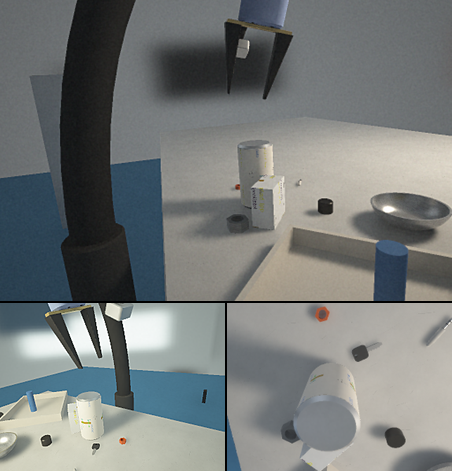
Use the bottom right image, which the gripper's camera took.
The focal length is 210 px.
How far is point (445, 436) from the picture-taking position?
1.148ft

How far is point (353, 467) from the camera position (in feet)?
1.231

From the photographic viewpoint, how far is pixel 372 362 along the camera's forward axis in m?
0.307

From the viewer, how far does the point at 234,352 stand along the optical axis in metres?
0.298

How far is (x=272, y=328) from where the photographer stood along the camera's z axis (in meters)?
0.288

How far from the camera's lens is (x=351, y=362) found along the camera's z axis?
1.006 feet

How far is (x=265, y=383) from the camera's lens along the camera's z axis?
12.45 inches

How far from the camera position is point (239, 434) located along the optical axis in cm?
35.2
